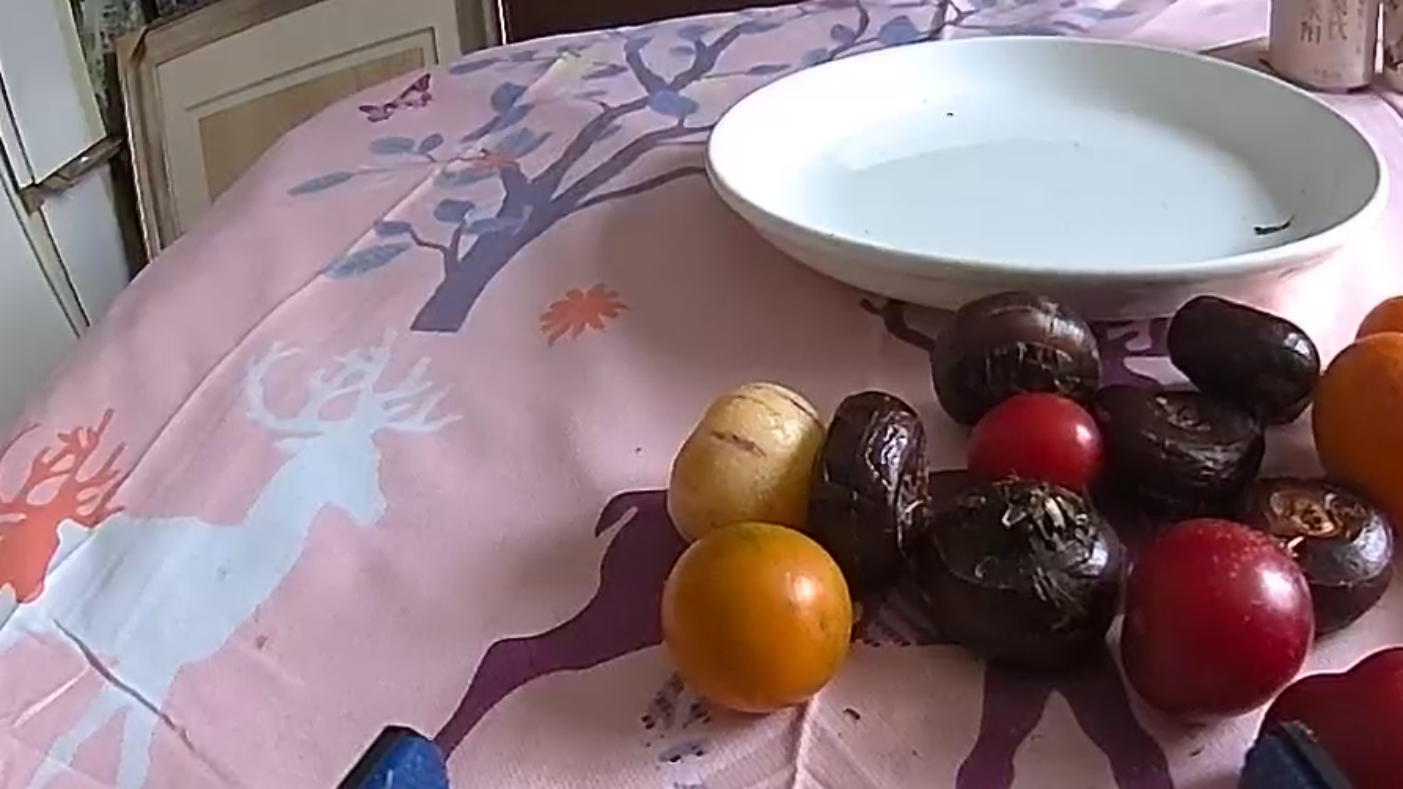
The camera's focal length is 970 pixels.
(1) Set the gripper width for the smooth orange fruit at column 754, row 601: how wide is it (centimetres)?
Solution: 3.7 cm
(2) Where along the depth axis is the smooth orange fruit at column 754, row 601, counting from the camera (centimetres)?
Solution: 17.9 cm
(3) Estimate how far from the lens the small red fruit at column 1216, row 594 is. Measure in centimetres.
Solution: 16.4 cm
